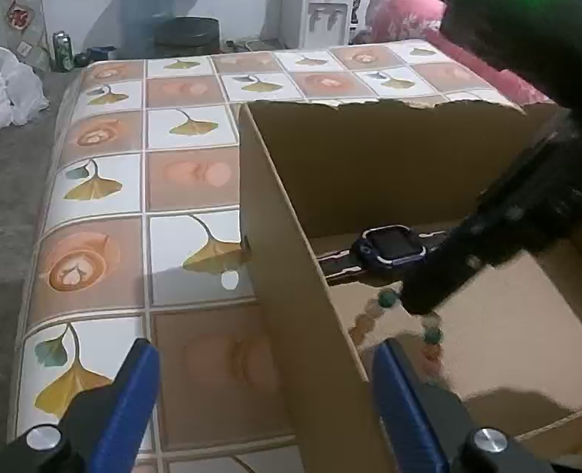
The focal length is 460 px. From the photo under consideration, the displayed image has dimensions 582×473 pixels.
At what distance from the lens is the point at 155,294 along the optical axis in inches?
11.35

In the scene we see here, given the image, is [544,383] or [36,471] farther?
[544,383]

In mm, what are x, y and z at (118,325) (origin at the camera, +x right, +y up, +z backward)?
(-106, -55, -265)

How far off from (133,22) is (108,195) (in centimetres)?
172.7

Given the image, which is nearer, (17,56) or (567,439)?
(567,439)

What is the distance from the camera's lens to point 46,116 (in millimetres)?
1446

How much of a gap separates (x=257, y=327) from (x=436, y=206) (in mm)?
177

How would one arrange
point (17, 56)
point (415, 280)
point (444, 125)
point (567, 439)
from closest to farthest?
point (567, 439) → point (415, 280) → point (444, 125) → point (17, 56)

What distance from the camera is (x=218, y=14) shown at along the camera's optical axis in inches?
76.17

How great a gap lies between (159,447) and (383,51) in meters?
0.667

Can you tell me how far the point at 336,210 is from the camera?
33.3cm

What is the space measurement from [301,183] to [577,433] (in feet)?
0.749

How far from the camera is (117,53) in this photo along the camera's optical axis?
6.027 ft

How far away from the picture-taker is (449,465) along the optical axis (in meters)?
0.070

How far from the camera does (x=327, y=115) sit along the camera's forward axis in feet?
0.932

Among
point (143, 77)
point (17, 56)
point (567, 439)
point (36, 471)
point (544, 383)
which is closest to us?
point (36, 471)

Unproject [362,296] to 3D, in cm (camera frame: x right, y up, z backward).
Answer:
(4.8, -4.0, -30.2)

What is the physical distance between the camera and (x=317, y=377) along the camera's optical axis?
17.5 centimetres

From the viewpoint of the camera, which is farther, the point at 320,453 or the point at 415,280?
the point at 415,280

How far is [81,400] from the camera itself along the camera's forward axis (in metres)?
0.086

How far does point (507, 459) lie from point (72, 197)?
37.5 cm

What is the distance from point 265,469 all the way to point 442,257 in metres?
0.136

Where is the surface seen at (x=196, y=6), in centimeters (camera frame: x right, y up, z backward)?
(-41.7, 105.5, -188.0)
